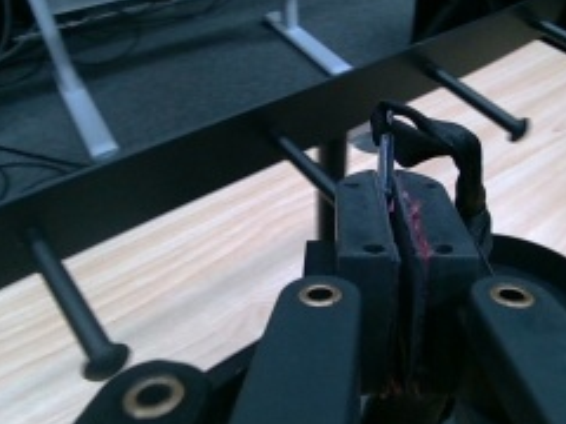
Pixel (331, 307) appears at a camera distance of 0.069 m.
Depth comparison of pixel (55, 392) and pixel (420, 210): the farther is pixel (55, 392).
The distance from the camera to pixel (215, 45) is 1.758 m.
